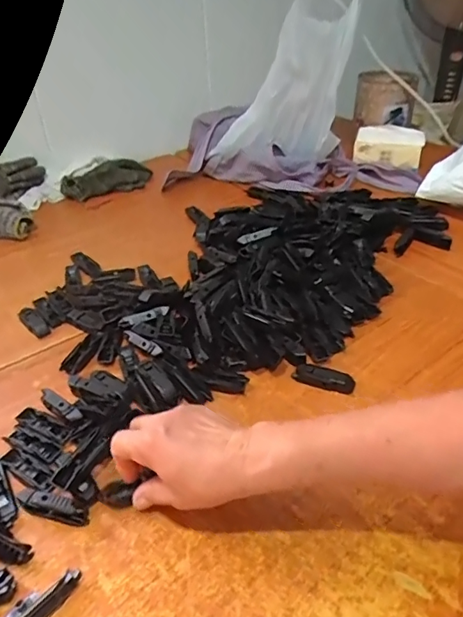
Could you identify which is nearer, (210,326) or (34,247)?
(210,326)

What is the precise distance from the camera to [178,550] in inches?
15.54

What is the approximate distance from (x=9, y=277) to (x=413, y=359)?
1.907 feet

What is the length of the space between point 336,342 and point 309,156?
50.1 cm

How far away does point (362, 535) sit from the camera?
395 millimetres

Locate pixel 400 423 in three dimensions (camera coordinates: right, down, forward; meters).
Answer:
(0.116, 0.079, 0.332)

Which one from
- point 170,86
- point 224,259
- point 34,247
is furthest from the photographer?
point 170,86

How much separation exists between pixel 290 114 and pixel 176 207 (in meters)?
0.27

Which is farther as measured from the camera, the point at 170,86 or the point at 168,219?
the point at 170,86

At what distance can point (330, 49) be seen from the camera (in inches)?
33.26

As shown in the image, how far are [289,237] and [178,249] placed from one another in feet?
0.60

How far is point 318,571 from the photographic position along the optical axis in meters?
0.38

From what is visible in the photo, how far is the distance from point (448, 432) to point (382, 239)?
1.618 ft

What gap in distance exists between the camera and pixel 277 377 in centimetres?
54.3

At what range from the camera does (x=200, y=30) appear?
3.416ft

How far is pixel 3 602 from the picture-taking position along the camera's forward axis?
14.37 inches

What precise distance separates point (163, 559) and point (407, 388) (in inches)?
11.85

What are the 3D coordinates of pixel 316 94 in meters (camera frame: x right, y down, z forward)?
(0.156, -0.390, 0.877)

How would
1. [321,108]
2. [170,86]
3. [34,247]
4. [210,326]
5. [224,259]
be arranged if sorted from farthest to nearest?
[170,86], [321,108], [34,247], [224,259], [210,326]

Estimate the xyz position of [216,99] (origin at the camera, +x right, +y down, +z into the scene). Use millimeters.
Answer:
(-36, -501, 1155)

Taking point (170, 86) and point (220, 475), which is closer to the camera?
point (220, 475)

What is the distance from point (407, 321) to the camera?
0.61 m

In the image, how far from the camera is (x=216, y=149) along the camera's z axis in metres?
0.98
